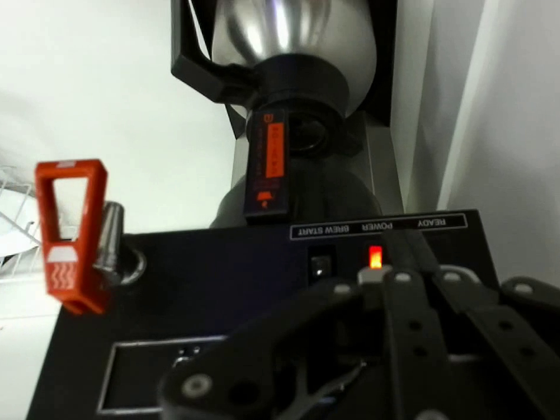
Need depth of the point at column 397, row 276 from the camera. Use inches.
About 5 in
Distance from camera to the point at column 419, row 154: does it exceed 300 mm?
Yes
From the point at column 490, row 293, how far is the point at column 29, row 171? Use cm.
About 78 cm
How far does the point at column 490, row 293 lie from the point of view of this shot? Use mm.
About 120 mm
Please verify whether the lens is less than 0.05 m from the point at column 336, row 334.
No
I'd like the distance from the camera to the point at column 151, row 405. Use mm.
About 81 mm
